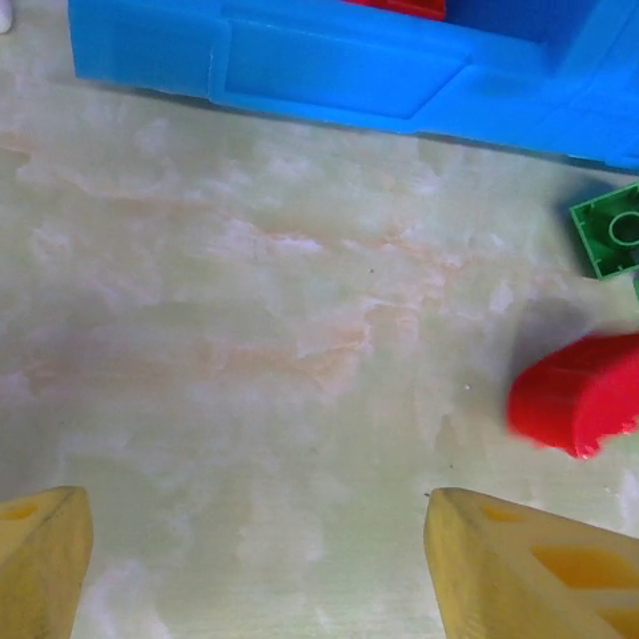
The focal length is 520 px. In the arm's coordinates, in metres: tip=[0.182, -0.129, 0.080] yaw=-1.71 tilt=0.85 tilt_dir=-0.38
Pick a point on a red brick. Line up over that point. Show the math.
Red brick: pixel (597, 404)
Spot straight below the gripper: (199, 481)
Error right in the picture ~ 0.114 m
Error up in the picture ~ 0.025 m
Picture right, in the arm's axes = (cos(yaw), sin(yaw)) = (cos(-1.71), sin(-1.71)) = (-0.139, -0.990)
Picture up, in the arm's axes = (-sin(yaw), cos(yaw)) = (0.990, -0.139)
Move = error right * picture right + error up * picture up = 0.114 * (-0.139, -0.990) + 0.025 * (0.990, -0.139) = (0.009, -0.116) m
Target = tip + move = (0.182, -0.129) + (0.009, -0.116) = (0.191, -0.245) m
Distance to move = sqrt(0.009**2 + (-0.116)**2) = 0.116 m
Lined up before moving (within 0.02 m)? 0.116 >= 0.02, so no
